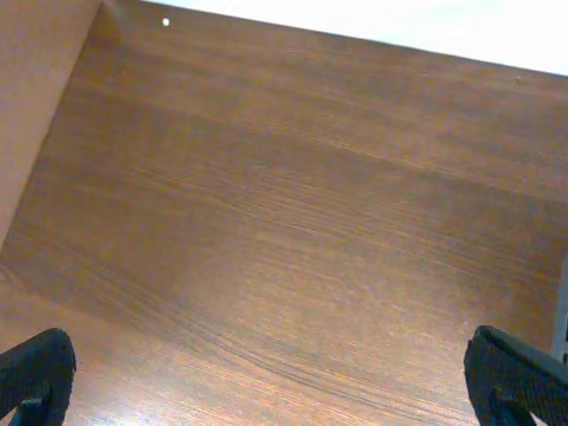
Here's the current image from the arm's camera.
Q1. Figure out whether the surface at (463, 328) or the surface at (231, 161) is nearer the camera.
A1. The surface at (463, 328).

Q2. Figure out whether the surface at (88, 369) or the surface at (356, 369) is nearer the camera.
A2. The surface at (88, 369).

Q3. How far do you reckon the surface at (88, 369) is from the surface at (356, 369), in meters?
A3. 0.371 metres.

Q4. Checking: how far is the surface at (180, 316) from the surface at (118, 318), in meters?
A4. 0.078 metres.

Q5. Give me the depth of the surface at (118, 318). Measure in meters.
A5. 0.460 metres.

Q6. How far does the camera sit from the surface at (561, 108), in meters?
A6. 0.433 metres.

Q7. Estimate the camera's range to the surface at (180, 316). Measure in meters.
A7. 0.450 metres.

